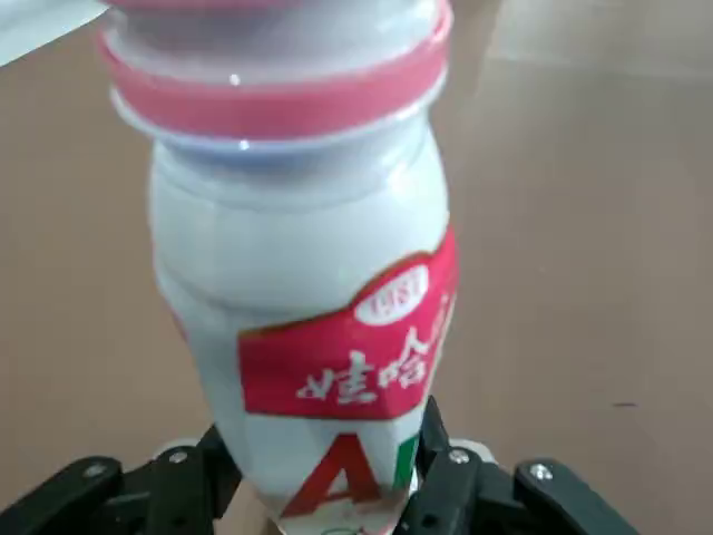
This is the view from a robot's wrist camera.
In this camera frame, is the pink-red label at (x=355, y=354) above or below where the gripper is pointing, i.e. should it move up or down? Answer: Up.
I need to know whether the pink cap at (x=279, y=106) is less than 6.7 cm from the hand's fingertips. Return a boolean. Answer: False
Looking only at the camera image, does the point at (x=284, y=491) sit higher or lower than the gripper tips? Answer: Lower.
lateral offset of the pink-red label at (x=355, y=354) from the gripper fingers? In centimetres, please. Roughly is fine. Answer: Right: 1 cm.
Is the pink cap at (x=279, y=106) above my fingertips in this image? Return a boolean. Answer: True.
